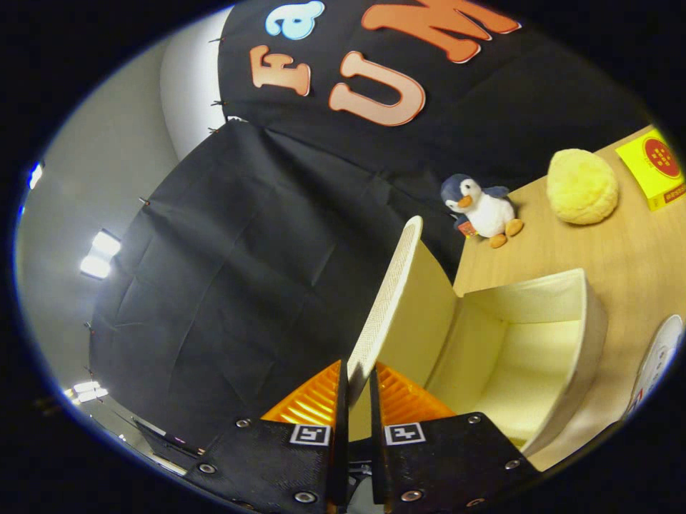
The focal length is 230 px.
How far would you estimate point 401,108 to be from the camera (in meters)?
0.572

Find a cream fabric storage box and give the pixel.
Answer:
(589,321)

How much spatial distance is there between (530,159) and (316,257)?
848 mm

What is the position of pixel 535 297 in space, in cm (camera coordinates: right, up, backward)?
(24.1, -5.6, -21.7)

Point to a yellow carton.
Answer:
(655, 168)

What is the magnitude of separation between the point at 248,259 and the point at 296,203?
31.9cm

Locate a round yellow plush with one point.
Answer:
(582, 187)

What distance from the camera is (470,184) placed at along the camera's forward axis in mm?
453

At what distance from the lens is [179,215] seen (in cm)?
78.6

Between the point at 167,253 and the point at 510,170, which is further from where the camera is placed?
the point at 167,253

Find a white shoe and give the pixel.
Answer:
[660, 353]

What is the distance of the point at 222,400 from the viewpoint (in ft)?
2.091

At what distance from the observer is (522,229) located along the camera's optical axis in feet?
1.463

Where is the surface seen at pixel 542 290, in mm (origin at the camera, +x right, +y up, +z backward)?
(231, -42, -198)

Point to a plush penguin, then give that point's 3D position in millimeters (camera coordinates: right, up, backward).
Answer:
(481, 208), at (324, 135, -473)

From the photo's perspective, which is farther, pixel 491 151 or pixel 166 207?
pixel 166 207

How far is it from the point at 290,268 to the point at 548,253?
79.2 centimetres

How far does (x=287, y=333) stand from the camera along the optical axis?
77.9 centimetres

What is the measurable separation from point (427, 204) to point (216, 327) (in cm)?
100.7

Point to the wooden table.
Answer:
(635, 250)

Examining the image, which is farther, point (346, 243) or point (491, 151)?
point (346, 243)

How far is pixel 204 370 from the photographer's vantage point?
65.8 cm

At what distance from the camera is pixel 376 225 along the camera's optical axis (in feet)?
3.182
